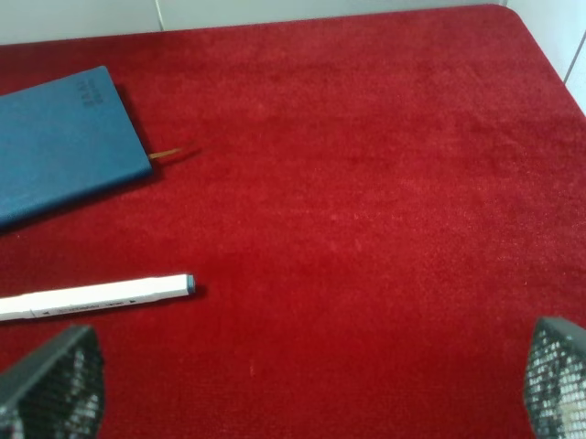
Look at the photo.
(1) Would moving the gripper 20cm in its pointing direction leave it still before the notebook at <64, 147>?
Solution: Yes.
(2) Would moving the gripper 10cm in its pointing direction leave it still before the pen at <96, 296>?
Solution: Yes.
(3) Must the end effector translate rightward to align with the pen at <96, 296>?
Solution: No.
(4) If you want to line up with the notebook at <64, 147>, is it a left or a right move?
Solution: Left.
